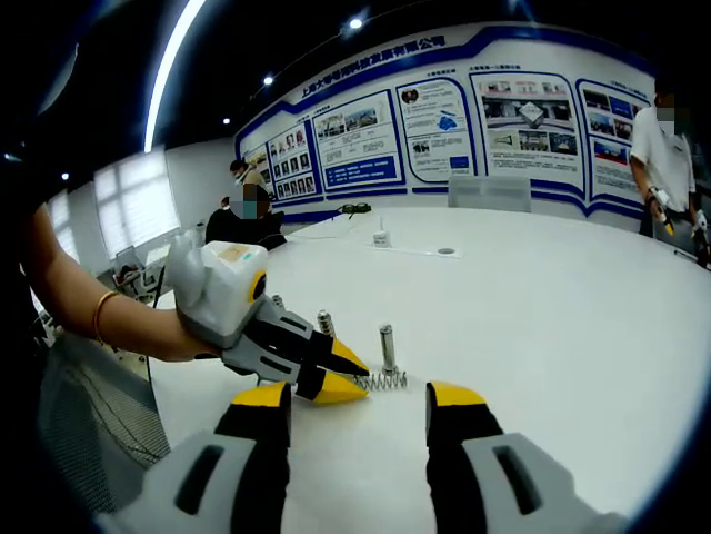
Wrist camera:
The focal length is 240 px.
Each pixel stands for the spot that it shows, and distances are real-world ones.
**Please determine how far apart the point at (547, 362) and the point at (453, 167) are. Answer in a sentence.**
That's roughly 215.8cm.

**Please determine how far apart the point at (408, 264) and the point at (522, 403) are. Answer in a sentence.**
That's roughly 35.9cm.

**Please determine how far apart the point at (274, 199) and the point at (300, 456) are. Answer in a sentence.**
That's roughly 415.0cm.

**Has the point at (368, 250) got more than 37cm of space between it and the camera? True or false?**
true

